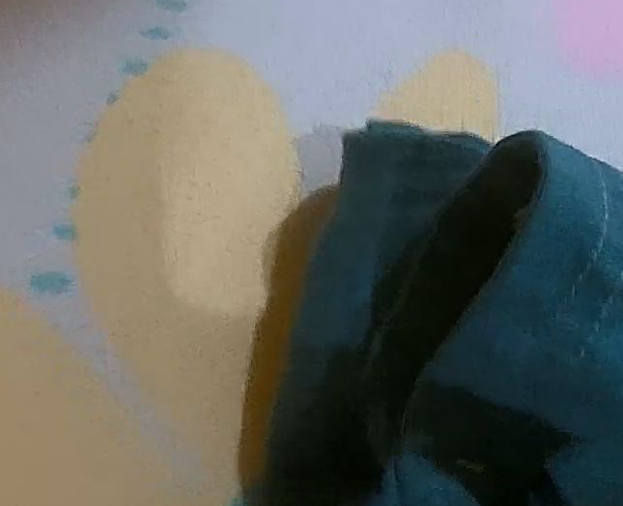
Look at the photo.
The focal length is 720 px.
Prompt: Compute the depth of point (557, 4) in camera coordinates. A rough figure will do. Reply in plain English.
Response: The camera sees point (557, 4) at a depth of 28 centimeters.

Prompt: Let me know the depth of point (471, 233). A rough figure will do. Reply in plain English.
Response: The distance from the camera to point (471, 233) is 15 centimeters.

Prompt: Not the pixel distance, the real one: how far is point (28, 349) from point (471, 233)? A rough figure will do. Reply in plain English.
Response: The distance separating point (28, 349) and point (471, 233) is roughly 12 centimeters.

Prompt: Looking at this photo, what's the depth of point (459, 291)? A rough figure will do. Reply in plain English.
Response: The camera is separated from point (459, 291) by 14 centimeters.

Prompt: What depth does the camera see point (28, 349) at? A rough figure will do. Reply in plain English.
Response: Point (28, 349) appears at a camera distance of 18 centimeters.

Prompt: I'm wondering how far point (459, 291) is from point (144, 43). A rough figure will do. Reply in plain English.
Response: As the crow flies, point (144, 43) to point (459, 291) is 16 centimeters.

Prompt: How far away does point (242, 279) sit from the point where this was shot? A rough figure will do. Reply in plain English.
Response: Seen from the camera, point (242, 279) lies at a depth of 20 centimeters.

Prompt: Depth of point (138, 82) from the viewer? A rough figure will do. Reply in plain English.
Response: Point (138, 82) appears at a camera distance of 24 centimeters.

